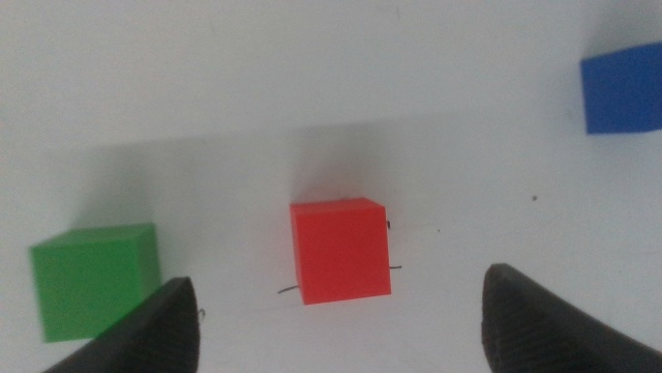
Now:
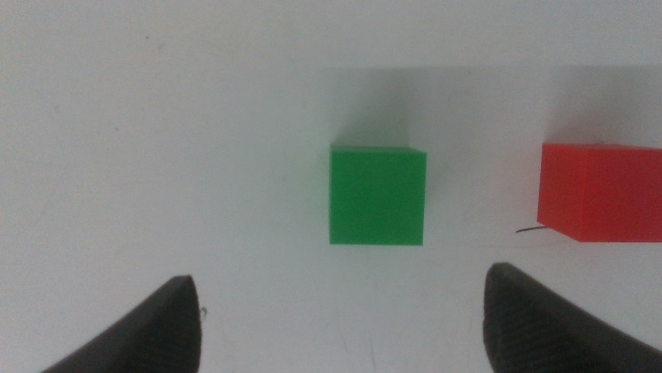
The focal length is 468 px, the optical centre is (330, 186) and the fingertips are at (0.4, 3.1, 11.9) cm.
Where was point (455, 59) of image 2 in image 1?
[187, 130]
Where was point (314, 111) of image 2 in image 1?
[46, 196]
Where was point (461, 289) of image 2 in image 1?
[231, 358]
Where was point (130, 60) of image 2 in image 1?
out of view
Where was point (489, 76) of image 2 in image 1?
[225, 143]
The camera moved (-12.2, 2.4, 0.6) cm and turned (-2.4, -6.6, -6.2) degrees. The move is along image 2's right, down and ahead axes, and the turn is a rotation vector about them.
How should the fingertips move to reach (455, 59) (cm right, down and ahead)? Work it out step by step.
In image 1: (187, 130)
Lens distortion: small
Without the rotation = (187, 130) rotated by (2.4, 6.6, 6.2) degrees = (251, 100)
Shift in x = 251 − 455 = -204 px
Pixels from centre = 251 − 330 = -79 px
Depth = (focal length × move right − pixels from centre × move ahead) ÷ shift = (468 × (-12.2) − (-79) × 0.6) ÷ (-204) = (-5709.6 − (-47.4)) ÷ (-204) = -5662.2 ÷ (-204) = 27.8 cm
Right of the camera = (x − centre x) × depth ÷ focal length = (455 − 330) × 27.8 ÷ 468 = 7.4 cm
Down from the camera = (y − centre y) × depth ÷ focal length = (59 − 186) × 27.8 ÷ 468 = -7.5 cm
From the fingertips = (right, down, depth) − fingertips = (7.4, -7.5, 27.8) − (0.4, 3.1, 11.9) = (7.0, -10.6, 15.9) cm
Would closing now pinch that exact spot? no
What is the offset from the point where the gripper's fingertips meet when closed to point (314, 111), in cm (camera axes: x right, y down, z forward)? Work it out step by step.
In image 1: (46, 196)
Lens distortion: small
Without the rotation = (46, 196) rotated by (2.4, 6.6, 6.2) degrees = (116, 150)
Shift in x = 116 − 314 = -198 px
Pixels from centre = 116 − 330 = -214 px
Depth = (focal length × move right − pixels from centre × move ahead) ÷ shift = (468 × (-12.2) − (-214) × 0.6) ÷ (-198) = (-5709.6 − (-128.4)) ÷ (-198) = -5581.2 ÷ (-198) = 28.2 cm
Right of the camera = (x − centre x) × depth ÷ focal length = (314 − 330) × 28.2 ÷ 468 = -1.0 cm
Down from the camera = (y − centre y) × depth ÷ focal length = (111 − 186) × 28.2 ÷ 468 = -4.5 cm
From the fingertips = (right, down, depth) − fingertips = (-1.0, -4.5, 28.2) − (0.4, 3.1, 11.9) = (-1.4, -7.6, 16.3) cm
Would closing now pinch that exact spot? no
